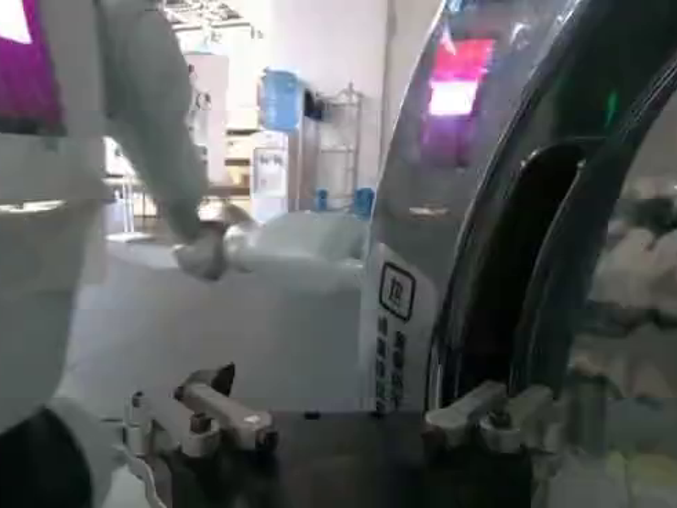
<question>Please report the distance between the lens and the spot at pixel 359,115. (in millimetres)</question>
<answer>Maybe 3445 millimetres.</answer>
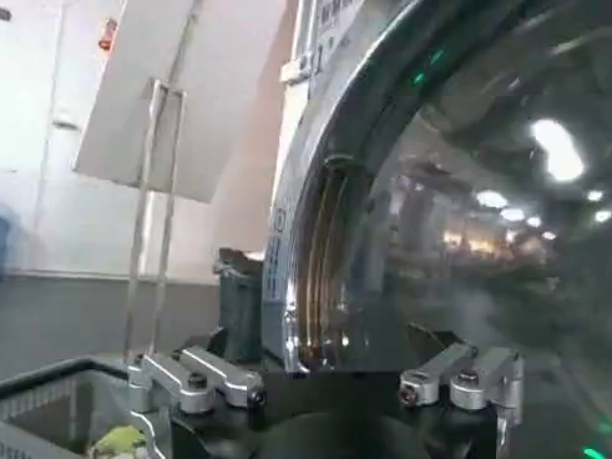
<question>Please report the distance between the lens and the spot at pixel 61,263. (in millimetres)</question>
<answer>Maybe 2955 millimetres.</answer>
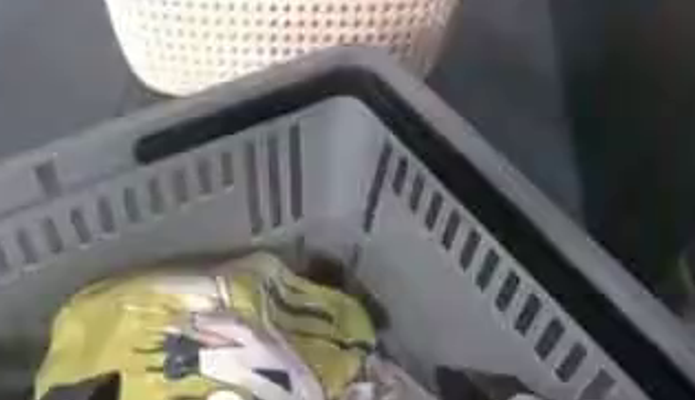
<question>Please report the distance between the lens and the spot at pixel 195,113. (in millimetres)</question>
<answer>Maybe 449 millimetres.</answer>
